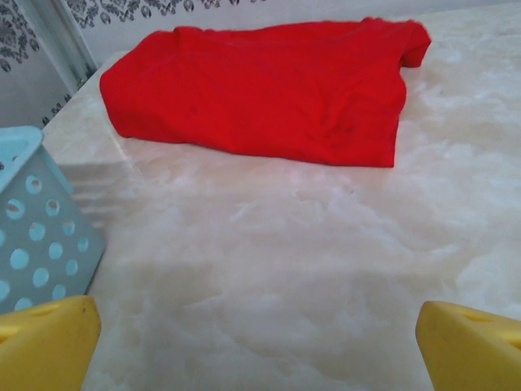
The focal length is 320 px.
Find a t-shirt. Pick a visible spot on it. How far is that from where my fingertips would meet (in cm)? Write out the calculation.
Where the fingertips would meet: at (257, 315), depth ≈ 9.4 cm
T-shirt: at (260, 90), depth ≈ 23.8 cm
Forward = object depth − fingertip depth = 23.8 − 9.4 = 14.4 cm
Right of the fingertips ≈ 0.4 cm
Down from the fingertips ≈ -11.4 cm
Distance = √(forward² + right² + down²) = √(14.4² + 0.4² + (-11.4)²) = 18.4 cm
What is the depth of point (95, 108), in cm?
34.2
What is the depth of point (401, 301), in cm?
15.2
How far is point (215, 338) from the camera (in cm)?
15.4
